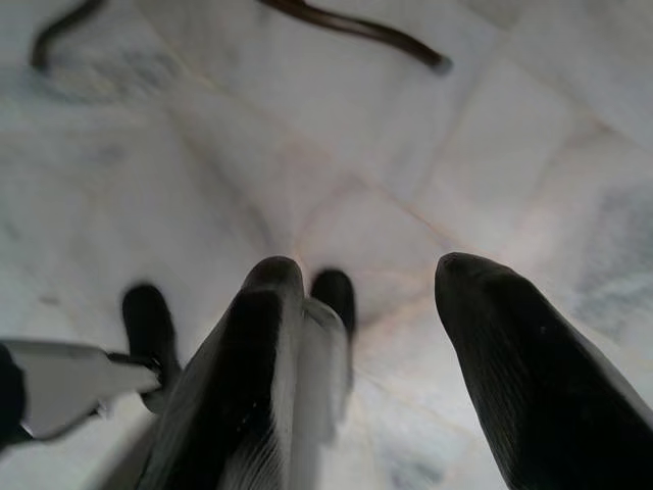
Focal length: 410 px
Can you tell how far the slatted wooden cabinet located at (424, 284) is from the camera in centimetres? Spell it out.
not visible

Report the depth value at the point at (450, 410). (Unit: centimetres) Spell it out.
sixty-two centimetres

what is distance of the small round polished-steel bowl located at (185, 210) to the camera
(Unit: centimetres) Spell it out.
no small round polished-steel bowl in this image

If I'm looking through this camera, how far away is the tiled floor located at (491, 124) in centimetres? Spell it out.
sixty-two centimetres

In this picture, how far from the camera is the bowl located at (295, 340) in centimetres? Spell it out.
not in frame

